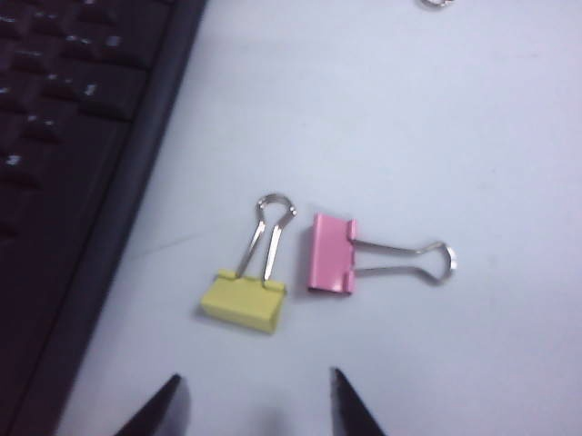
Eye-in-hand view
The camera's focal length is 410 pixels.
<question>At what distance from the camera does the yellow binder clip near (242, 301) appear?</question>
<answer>It's 5.4in away.</answer>
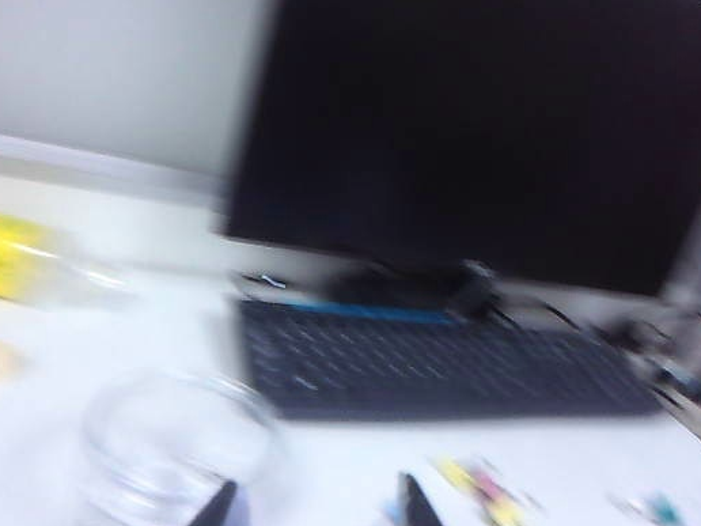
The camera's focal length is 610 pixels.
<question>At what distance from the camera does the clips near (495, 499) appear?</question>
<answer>It's 17.4in away.</answer>
